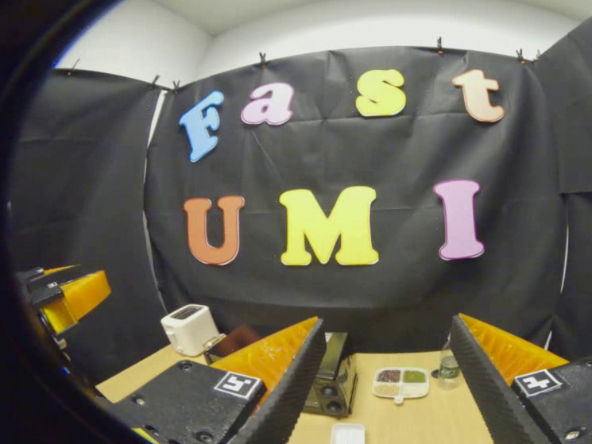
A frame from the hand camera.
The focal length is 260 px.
The distance separating the oven at pixel x=337, y=384 and the white toaster at pixel x=191, y=329 is roughly 62 centimeters.
The white divided dish at pixel x=400, y=382 appears at a camera distance of 51 centimeters.
Looking through the camera, the white toaster at pixel x=191, y=329 is about 80 centimeters away.
